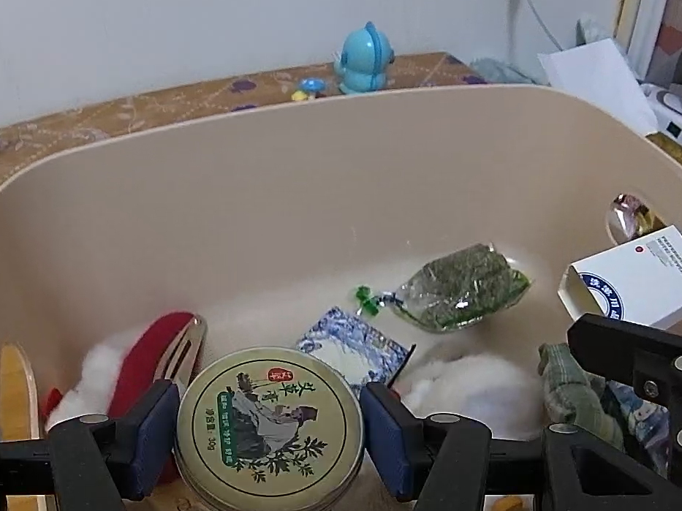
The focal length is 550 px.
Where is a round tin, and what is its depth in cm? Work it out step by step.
Location: (270, 439)
Opposite edges: (177, 428), (363, 446)
Size in pixels = sqrt((363 - 177)^2 + (446 - 428)^2) = 187 px
Physical size ≈ 4.6 cm
Distance from the camera = focal length * physical size / size in pixels = 550 * 4.6 / 187 = 13.5 cm
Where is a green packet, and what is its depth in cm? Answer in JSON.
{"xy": [464, 287], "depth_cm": 26.8}
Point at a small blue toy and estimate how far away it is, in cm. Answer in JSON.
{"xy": [367, 53], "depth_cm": 43.6}
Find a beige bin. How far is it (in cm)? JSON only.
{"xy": [249, 221], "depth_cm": 24.8}
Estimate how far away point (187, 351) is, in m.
0.248
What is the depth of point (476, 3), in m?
0.544
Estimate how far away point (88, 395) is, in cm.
18.8
